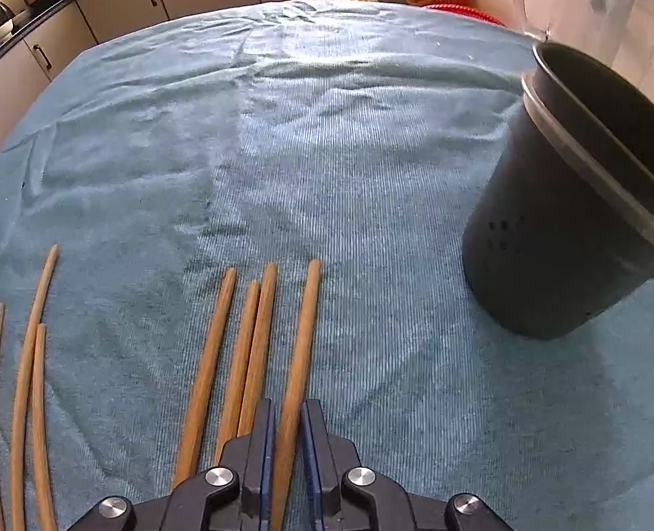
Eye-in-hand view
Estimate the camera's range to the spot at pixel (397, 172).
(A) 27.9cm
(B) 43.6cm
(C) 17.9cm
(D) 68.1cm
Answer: C
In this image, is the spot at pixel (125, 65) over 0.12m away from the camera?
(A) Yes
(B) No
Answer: A
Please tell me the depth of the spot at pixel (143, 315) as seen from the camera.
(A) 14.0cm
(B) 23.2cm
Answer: A
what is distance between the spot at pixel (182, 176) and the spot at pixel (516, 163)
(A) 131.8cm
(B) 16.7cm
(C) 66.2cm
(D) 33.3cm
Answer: B
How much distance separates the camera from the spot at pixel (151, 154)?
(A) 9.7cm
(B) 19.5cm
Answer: B
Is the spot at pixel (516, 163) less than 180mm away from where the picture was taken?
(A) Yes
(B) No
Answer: A
